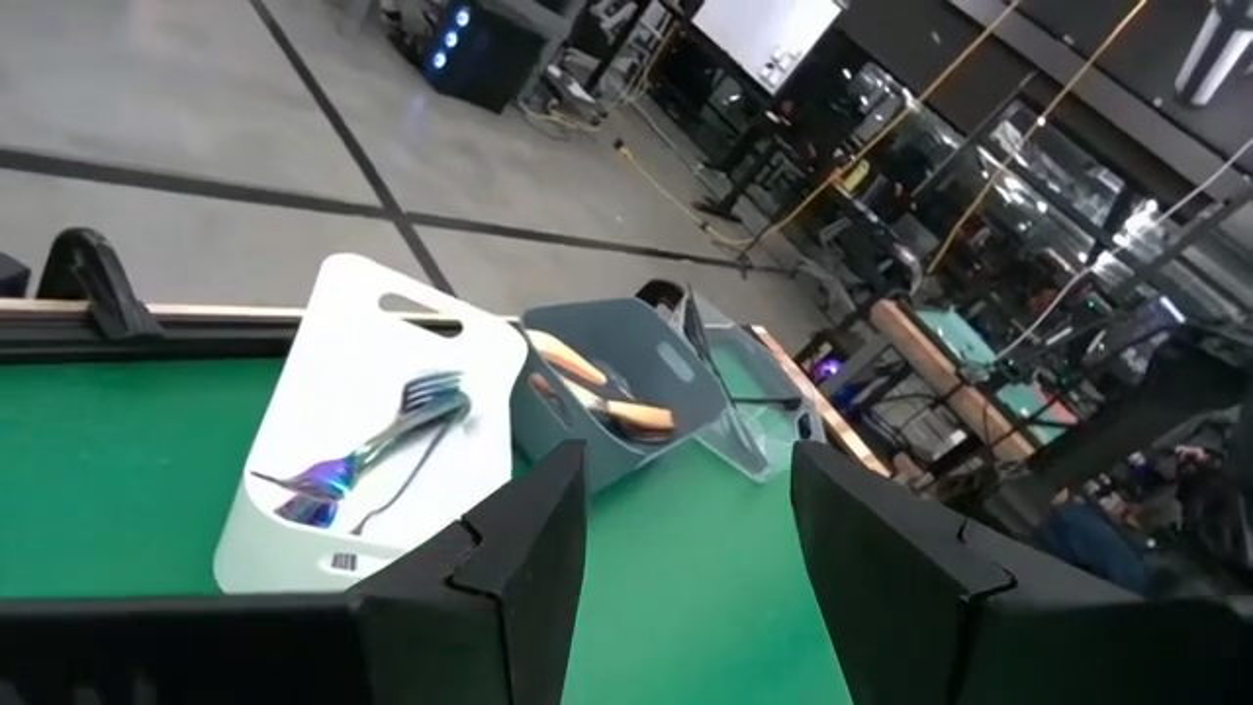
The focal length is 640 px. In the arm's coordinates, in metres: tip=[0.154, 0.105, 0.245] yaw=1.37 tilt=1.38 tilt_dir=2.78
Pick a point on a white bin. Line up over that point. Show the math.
White bin: at (351, 441)
Spot straight below the gripper: below the picture
Error right in the picture ~ -0.035 m
Error up in the picture ~ 0.193 m
Picture right, in the arm's axes = (cos(yaw), sin(yaw)) = (cos(1.37), sin(1.37)) = (0.199, 0.980)
Picture up, in the arm's axes = (-sin(yaw), cos(yaw)) = (-0.980, 0.199)
Move = error right * picture right + error up * picture up = -0.035 * (0.199, 0.980) + 0.193 * (-0.980, 0.199) = (-0.196, 0.004) m
Goal = tip + move = (0.154, 0.105) + (-0.196, 0.004) = (-0.042, 0.109) m
Length of the move = sqrt((-0.196)**2 + 0.004**2) = 0.196 m
Lined up to begin with (within 0.02 m)? 0.196 >= 0.02, so no
